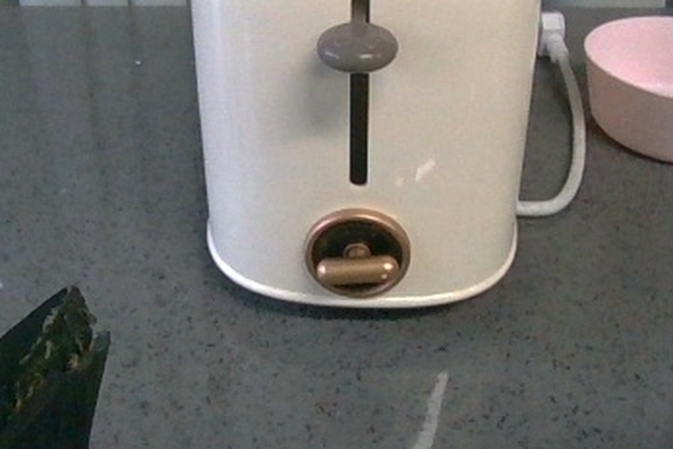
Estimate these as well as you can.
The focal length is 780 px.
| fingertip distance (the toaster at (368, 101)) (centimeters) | 15.8 |
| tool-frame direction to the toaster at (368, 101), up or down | down |
